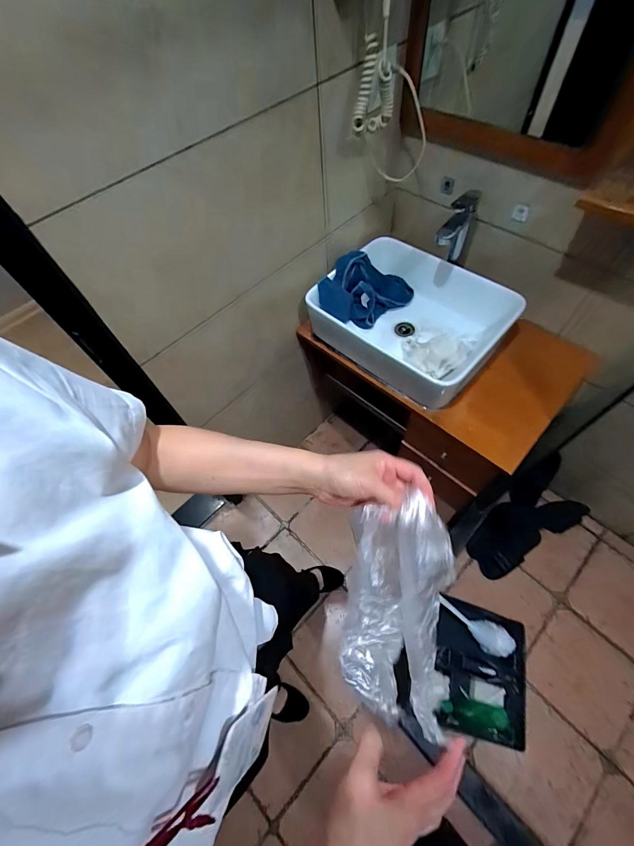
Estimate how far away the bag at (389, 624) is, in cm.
36.6
